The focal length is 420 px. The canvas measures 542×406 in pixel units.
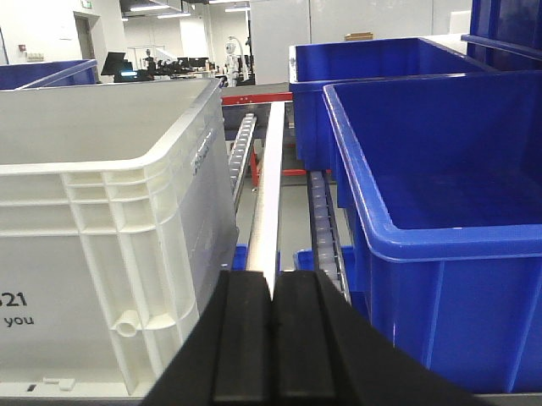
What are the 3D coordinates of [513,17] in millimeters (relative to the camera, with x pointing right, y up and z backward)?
(416, 297, -718)

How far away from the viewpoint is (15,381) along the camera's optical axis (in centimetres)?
38.7

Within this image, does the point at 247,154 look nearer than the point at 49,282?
No

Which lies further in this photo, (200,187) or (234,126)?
(234,126)

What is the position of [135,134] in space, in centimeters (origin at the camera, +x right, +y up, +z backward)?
(-18.0, 7.5, -56.0)

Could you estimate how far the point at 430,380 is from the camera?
2.75 inches

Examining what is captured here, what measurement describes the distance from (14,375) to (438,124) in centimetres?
66.3

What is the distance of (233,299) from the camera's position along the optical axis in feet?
0.325

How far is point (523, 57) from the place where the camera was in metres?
0.705

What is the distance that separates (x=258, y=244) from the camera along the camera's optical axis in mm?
521

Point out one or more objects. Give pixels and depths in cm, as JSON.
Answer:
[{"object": "blue bin", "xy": [440, 220], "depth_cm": 59.8}]

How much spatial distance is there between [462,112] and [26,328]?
664 millimetres

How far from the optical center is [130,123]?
21.85 inches

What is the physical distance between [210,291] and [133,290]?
14.1 centimetres

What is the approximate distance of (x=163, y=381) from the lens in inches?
2.86

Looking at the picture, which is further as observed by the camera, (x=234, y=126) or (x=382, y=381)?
(x=234, y=126)

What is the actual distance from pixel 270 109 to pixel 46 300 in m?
0.922

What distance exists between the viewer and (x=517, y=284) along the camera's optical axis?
11.41 inches
